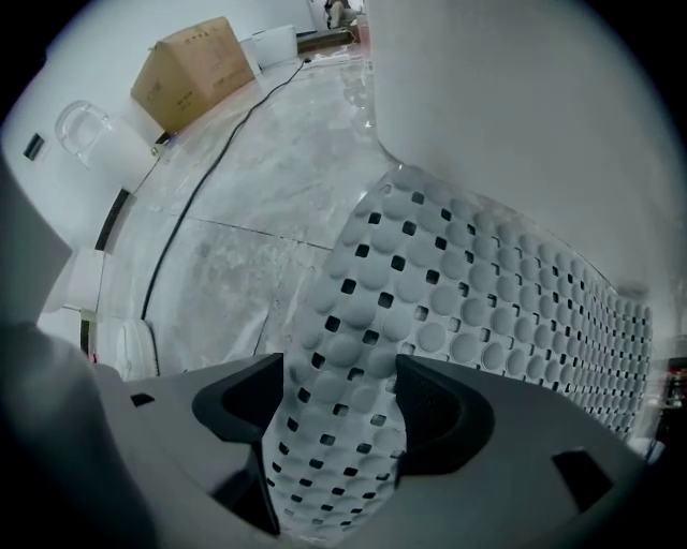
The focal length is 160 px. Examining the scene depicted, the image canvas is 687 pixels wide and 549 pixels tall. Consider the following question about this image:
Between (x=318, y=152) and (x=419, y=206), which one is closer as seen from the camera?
(x=419, y=206)

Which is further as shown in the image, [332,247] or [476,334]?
[332,247]

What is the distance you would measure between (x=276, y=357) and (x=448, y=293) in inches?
4.50

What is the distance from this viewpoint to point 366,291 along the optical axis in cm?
10.1

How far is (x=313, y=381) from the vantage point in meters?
0.096

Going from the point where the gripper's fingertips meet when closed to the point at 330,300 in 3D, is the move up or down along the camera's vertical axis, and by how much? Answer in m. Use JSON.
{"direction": "up", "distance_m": 0.038}

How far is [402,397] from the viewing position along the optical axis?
2.94 inches

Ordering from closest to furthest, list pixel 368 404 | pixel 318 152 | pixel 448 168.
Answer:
pixel 368 404 < pixel 448 168 < pixel 318 152

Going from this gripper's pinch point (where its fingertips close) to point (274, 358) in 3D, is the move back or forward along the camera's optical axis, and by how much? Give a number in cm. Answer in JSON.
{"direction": "back", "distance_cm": 2.8}

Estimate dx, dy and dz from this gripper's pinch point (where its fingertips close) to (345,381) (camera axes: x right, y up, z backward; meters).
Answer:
(0.009, -0.014, 0.012)

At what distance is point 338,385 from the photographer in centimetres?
9.5

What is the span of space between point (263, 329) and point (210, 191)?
0.253 metres

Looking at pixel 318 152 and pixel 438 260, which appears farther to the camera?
pixel 318 152

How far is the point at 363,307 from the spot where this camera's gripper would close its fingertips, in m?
0.041

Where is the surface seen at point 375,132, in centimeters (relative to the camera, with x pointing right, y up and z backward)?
(4.6, 19.9, -17.7)

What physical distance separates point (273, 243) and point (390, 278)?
4.62 inches

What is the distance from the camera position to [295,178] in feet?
0.571

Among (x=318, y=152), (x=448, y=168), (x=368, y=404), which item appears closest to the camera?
(x=368, y=404)

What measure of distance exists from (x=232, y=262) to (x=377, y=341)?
164 millimetres

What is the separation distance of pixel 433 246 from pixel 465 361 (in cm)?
8.3

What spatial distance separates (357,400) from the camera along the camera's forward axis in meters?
0.091

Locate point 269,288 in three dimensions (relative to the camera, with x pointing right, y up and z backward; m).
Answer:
(-0.066, -0.011, -0.141)

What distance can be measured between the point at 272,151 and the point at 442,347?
318mm

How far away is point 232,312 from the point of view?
0.142 metres

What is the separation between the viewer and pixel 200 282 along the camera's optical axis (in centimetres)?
16.1

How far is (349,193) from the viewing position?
154mm

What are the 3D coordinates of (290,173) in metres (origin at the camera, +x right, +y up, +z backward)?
(-0.064, 0.131, -0.179)
